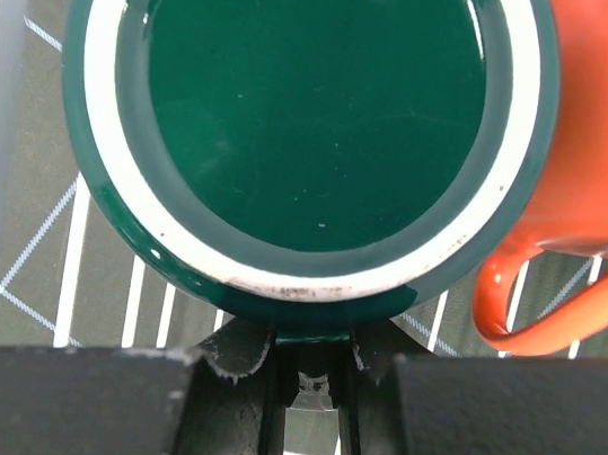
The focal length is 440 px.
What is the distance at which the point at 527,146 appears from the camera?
6.7 cm

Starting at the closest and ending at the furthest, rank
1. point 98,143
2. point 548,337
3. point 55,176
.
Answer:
point 98,143, point 548,337, point 55,176

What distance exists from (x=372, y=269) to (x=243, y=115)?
0.103ft

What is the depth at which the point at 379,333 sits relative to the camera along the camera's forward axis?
0.294 ft

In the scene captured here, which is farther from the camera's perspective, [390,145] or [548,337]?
[548,337]

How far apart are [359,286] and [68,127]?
5.0 cm

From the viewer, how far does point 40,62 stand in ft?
0.643

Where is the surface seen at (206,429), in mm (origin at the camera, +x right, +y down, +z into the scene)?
(-9, 19, 42)

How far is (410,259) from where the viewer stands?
6.9 cm

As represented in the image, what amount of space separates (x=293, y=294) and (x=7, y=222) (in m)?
0.192

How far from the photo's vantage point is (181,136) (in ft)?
0.226

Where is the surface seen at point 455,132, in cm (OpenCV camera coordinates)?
(2.4, -1.5, 6.9)

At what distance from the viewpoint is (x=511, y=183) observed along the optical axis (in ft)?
0.223

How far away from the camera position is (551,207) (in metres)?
0.097

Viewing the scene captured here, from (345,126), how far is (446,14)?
0.023m

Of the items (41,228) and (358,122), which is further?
(41,228)

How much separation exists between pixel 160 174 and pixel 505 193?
2.12 inches

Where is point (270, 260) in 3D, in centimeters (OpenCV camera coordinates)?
(-0.5, 0.5, 7.0)

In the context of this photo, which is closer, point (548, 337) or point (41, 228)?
point (548, 337)

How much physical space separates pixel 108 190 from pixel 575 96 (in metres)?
0.084

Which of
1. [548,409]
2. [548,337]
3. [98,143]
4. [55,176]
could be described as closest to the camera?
[548,409]

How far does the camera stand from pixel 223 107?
69mm

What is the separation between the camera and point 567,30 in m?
0.082
